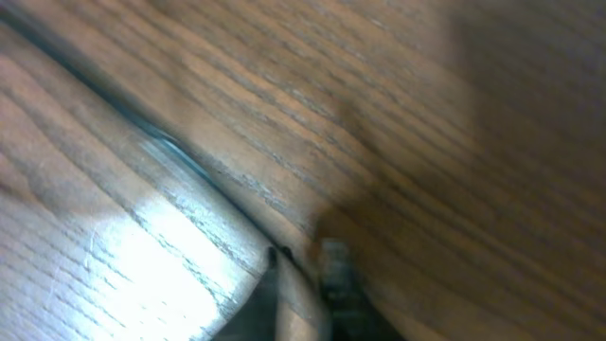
[request] I'm wondering how far the surface at x=57, y=321 is from the surface at x=253, y=78. Use centimetres. No need to be exact. Reply in plain English.
[reply] Straight line: 12 centimetres.
[request] What distance separates the surface at x=561, y=223 from the camera in centimetres? No need to be exact. Reply in plain English.
[reply] I'd say 11 centimetres.
[request] For this image, determine the depth of the surface at x=207, y=311. Use centimetres. No need to be exact. Reply in plain English.
[reply] 12 centimetres.
